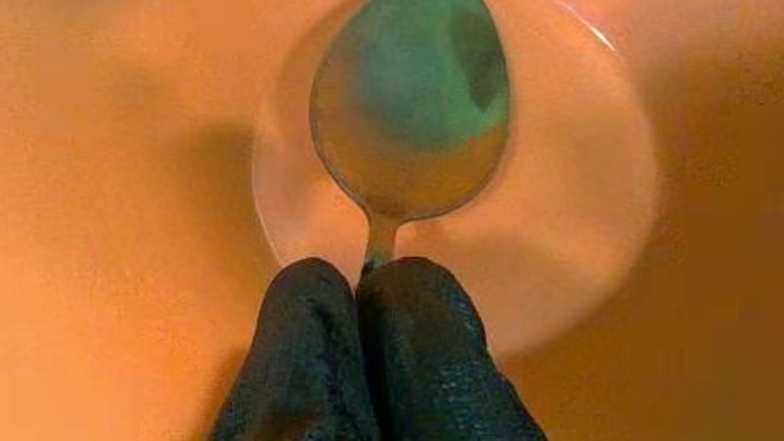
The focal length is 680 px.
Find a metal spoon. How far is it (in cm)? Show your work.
Position in the image: (416, 97)
Edges: (316, 152), (507, 65)
Size in pixels = √((507 − 316)² + (152 − 65)²) = 210 px
True size ≈ 4.3 cm
Distance = focal length × true size / size in pixels = 680 × 4.3 / 210 = 13.9 cm
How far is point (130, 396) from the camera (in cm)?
10.4
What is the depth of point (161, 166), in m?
0.13
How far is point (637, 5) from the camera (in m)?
0.16
